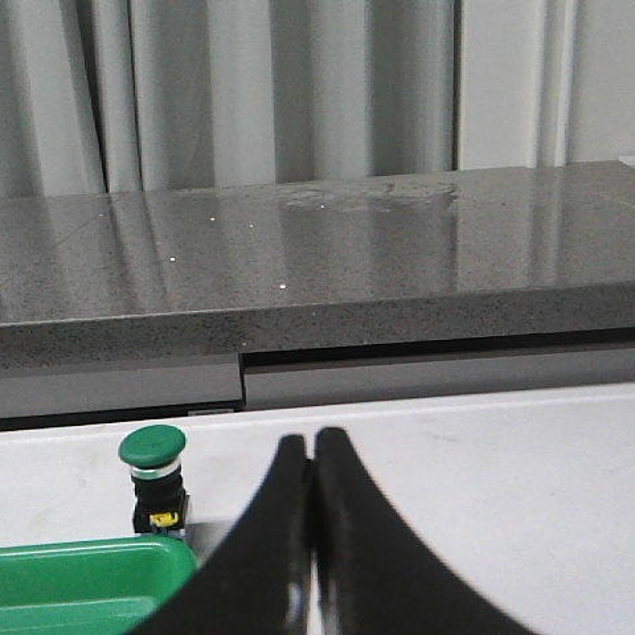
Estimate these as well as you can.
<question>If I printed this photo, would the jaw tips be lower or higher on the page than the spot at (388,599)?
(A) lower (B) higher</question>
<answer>B</answer>
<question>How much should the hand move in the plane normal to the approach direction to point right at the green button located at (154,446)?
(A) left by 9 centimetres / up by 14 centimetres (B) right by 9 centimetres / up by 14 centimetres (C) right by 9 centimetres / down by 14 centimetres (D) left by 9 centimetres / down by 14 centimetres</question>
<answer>D</answer>
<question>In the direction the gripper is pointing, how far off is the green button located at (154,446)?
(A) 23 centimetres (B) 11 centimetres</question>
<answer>A</answer>
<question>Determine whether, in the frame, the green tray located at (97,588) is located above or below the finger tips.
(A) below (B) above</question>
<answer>A</answer>
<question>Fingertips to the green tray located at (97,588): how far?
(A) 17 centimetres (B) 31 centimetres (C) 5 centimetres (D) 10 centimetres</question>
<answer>B</answer>
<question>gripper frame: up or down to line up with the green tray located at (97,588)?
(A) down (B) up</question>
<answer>A</answer>
